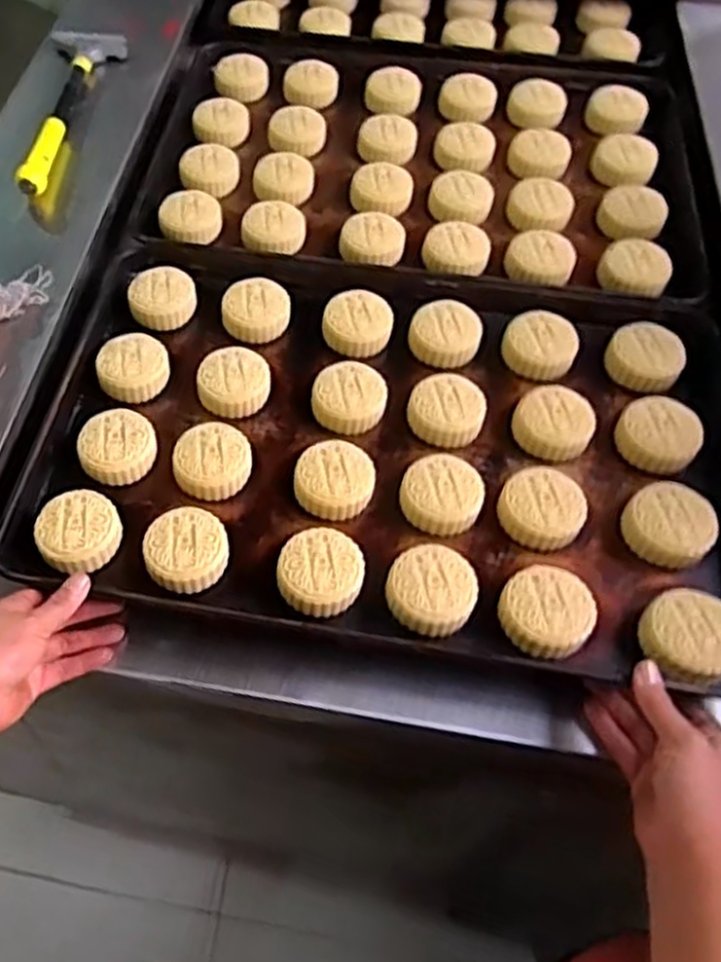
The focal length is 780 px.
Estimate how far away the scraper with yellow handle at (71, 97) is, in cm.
91.8
